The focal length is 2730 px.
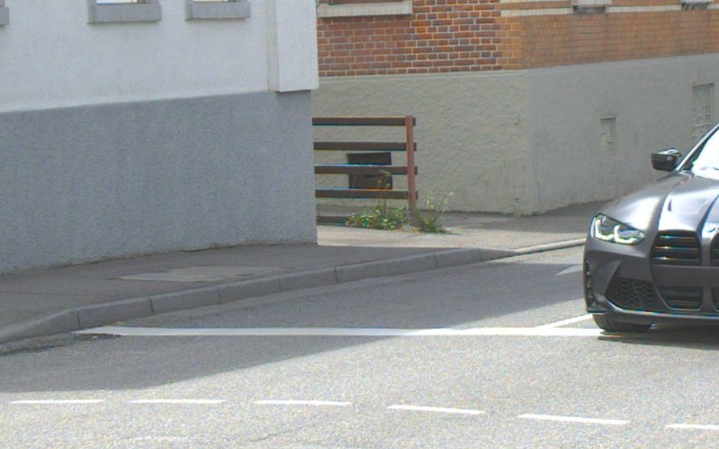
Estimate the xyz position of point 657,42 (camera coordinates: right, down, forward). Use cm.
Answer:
(375, -227, 3437)

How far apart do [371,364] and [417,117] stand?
647 inches

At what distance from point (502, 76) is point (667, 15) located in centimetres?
432

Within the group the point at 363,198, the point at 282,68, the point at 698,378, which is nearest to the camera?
the point at 698,378

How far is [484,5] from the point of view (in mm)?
31327

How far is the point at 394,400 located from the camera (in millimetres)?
13425

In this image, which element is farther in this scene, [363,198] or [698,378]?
[363,198]

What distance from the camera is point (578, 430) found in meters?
12.2

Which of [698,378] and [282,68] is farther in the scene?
[282,68]

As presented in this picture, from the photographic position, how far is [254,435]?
1216 cm

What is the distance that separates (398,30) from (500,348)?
15.8m

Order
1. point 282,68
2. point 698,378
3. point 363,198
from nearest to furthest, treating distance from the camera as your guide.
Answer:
point 698,378 < point 282,68 < point 363,198

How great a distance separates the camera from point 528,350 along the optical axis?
15910mm

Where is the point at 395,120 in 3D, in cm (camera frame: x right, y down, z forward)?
(42, -121, 3187)

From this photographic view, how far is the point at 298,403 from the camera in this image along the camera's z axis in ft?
44.0

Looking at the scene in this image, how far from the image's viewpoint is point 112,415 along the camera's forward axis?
1311 centimetres

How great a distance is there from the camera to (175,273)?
70.9 feet

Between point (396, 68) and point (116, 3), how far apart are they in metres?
9.71

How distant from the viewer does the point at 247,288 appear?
66.6ft

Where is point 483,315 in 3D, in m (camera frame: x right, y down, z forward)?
(0.85, 0.62, 18.72)

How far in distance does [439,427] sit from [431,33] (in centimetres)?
1970

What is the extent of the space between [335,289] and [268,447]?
391 inches
